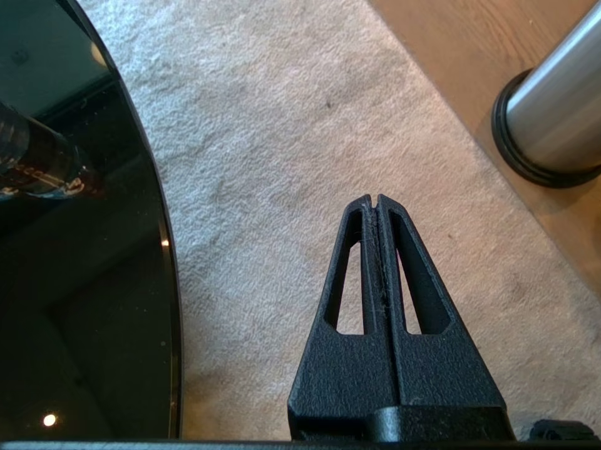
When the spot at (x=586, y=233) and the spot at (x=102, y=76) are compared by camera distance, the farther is the spot at (x=586, y=233).
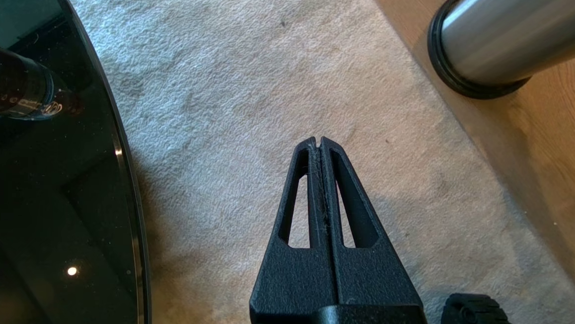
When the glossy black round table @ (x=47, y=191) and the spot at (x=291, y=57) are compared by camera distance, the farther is the spot at (x=291, y=57).
